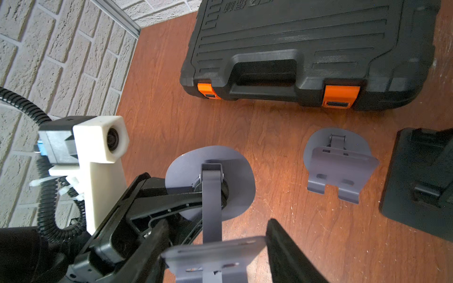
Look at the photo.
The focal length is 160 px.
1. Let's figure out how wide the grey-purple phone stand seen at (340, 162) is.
9.3 centimetres.
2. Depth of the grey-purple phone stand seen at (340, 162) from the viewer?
18.3 centimetres.
